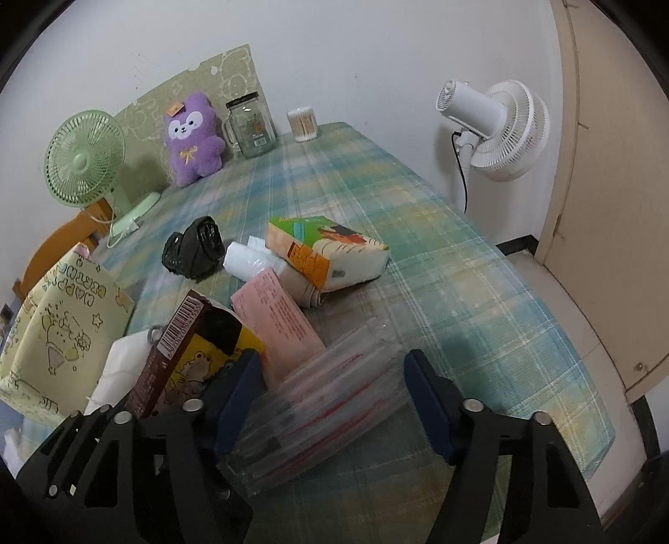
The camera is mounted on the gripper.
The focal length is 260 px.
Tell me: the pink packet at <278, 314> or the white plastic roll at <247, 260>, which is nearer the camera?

the pink packet

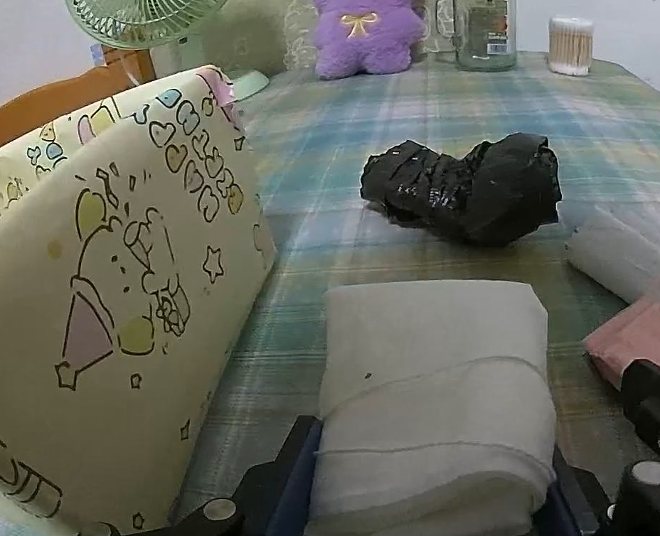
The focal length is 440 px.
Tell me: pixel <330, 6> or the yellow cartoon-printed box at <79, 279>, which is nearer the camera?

the yellow cartoon-printed box at <79, 279>

